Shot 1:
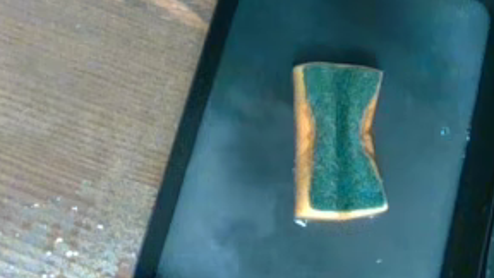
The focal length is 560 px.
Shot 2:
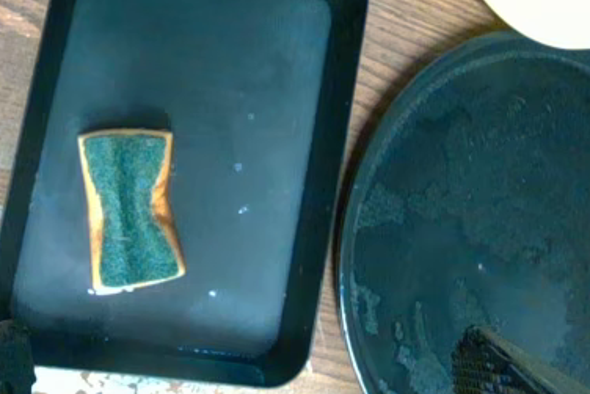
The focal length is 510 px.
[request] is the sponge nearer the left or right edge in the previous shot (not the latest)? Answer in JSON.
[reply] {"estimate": "right"}
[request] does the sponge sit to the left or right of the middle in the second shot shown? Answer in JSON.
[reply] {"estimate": "left"}
